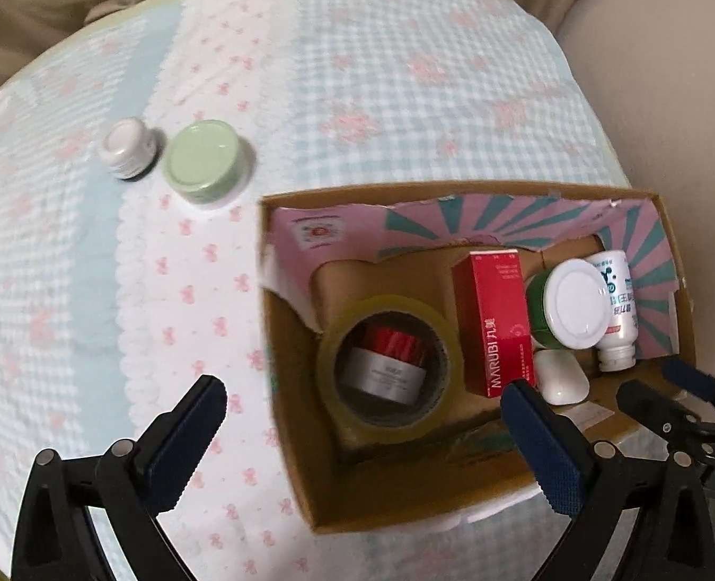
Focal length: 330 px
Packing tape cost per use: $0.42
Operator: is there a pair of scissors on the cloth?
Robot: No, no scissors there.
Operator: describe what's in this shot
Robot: An open box holding a roll of tape and several small containers sits on a patterned cloth, with two more containers outside it and black gripper jaws at the bottom.
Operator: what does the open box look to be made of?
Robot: It looks like cardboard.
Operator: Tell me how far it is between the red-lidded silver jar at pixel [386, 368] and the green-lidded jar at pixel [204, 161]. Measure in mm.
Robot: approximately 205 millimeters
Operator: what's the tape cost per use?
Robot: It's $0.42 per use.
